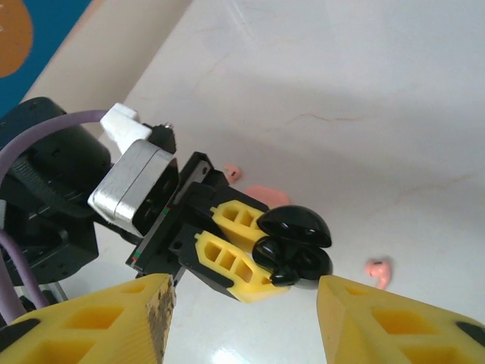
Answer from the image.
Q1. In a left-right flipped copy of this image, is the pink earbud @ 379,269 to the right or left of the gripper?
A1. left

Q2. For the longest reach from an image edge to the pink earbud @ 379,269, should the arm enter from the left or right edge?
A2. left

